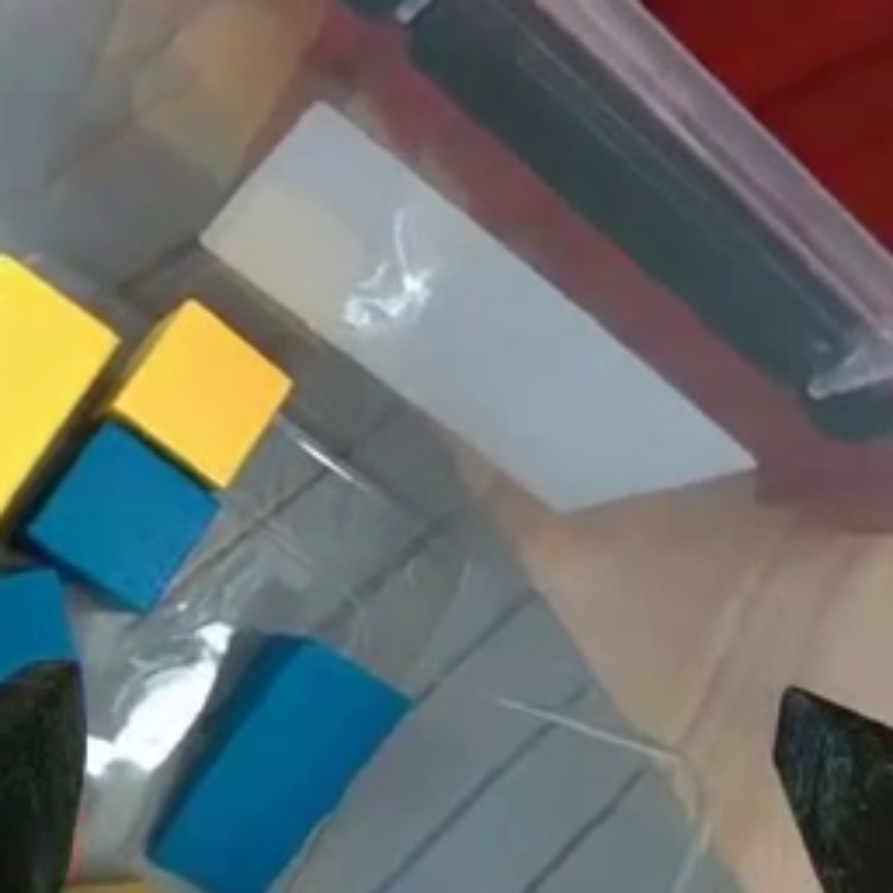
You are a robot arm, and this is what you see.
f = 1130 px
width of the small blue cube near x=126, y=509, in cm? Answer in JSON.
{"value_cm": 3.2}
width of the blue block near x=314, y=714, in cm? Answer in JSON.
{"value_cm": 3.6}
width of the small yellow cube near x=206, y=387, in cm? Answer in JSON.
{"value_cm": 3.2}
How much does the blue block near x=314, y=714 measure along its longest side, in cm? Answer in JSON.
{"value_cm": 6.5}
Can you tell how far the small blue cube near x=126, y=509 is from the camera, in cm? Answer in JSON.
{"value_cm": 24.6}
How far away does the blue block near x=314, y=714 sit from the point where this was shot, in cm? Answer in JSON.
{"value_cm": 27.7}
